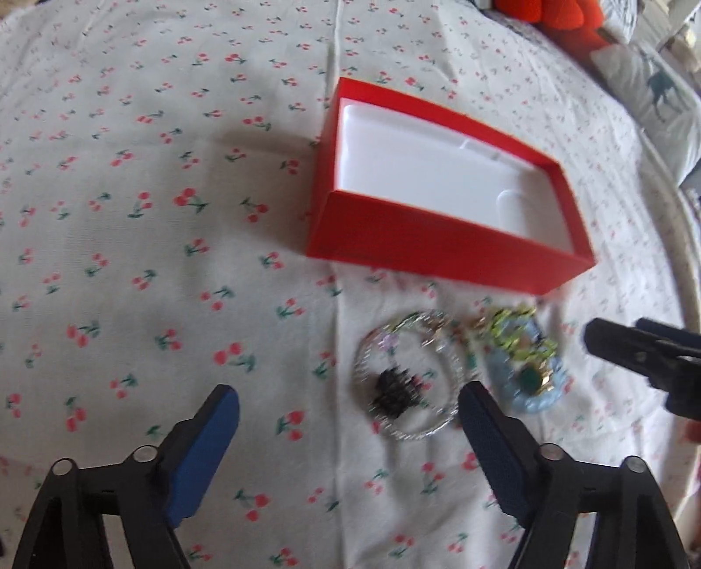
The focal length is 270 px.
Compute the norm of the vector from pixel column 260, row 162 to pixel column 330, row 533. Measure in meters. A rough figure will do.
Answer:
0.21 meters
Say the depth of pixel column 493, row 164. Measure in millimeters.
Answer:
198 millimeters
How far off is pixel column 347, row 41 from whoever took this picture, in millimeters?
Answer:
253 millimeters
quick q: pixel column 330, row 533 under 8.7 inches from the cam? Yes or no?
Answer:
Yes
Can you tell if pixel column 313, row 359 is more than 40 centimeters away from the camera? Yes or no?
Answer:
No
